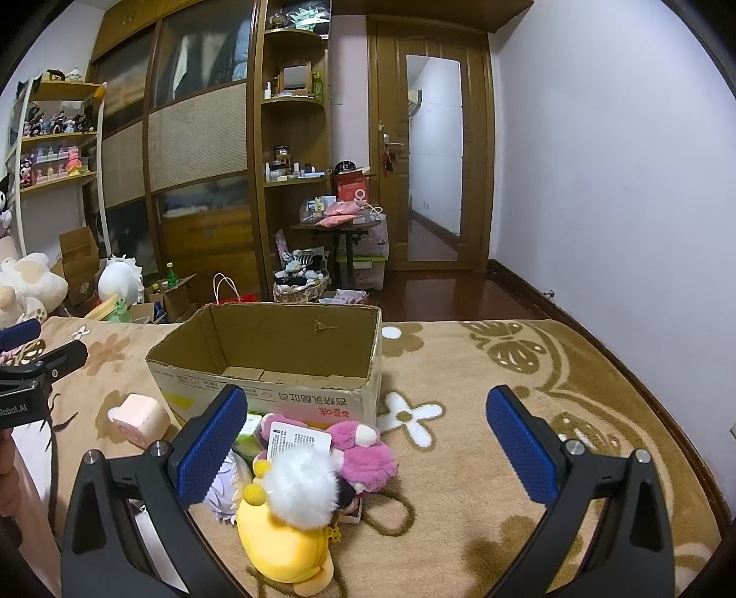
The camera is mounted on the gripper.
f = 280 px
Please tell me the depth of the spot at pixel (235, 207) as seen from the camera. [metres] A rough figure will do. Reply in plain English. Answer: Looks like 1.3 meters.
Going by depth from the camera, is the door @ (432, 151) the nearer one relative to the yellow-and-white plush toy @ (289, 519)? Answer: nope
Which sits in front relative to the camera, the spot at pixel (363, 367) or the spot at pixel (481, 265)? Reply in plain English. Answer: Going with the spot at pixel (363, 367).
